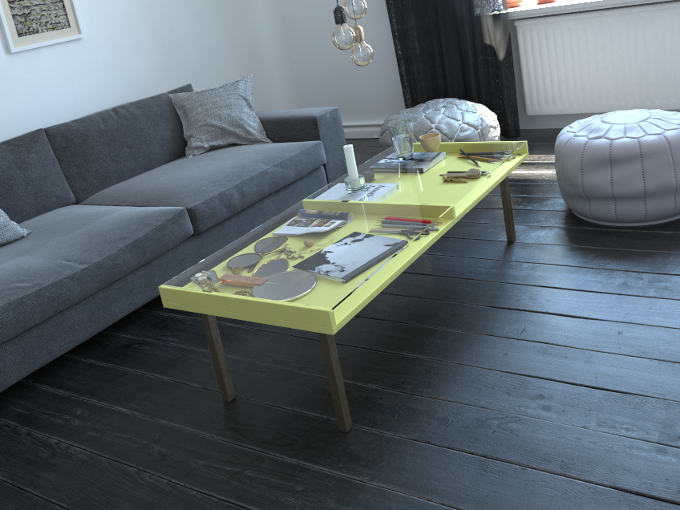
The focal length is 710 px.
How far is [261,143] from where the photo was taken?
3.70 m

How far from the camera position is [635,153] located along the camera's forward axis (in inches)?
104

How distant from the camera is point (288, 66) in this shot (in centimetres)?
511

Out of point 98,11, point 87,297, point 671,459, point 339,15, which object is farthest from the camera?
point 98,11

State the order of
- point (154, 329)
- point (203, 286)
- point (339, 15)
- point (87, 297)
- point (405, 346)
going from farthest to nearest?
point (203, 286), point (154, 329), point (87, 297), point (405, 346), point (339, 15)

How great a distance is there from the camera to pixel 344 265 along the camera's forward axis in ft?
35.9

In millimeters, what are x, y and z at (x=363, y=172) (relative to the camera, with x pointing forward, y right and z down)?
(12167, 409, -1433)

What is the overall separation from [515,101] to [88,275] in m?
2.70

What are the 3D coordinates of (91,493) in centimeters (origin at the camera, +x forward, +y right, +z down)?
(194, -63, 60)

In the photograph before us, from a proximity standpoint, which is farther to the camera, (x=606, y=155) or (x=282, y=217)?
(x=282, y=217)

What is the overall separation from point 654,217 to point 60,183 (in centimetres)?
256

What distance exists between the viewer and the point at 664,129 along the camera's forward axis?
2.69m

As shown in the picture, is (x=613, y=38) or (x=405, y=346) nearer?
(x=405, y=346)

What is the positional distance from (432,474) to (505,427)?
23 cm

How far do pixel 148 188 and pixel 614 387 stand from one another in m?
2.16

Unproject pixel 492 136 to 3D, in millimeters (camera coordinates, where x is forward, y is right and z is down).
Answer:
(3703, 817, -628)

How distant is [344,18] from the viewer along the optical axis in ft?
6.82

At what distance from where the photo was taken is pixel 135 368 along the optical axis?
2500 millimetres

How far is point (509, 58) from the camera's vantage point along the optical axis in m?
4.04

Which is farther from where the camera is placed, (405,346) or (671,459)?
(405,346)

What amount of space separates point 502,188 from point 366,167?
949cm

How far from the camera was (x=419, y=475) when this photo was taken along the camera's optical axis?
5.74 ft

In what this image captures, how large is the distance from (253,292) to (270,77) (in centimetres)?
660
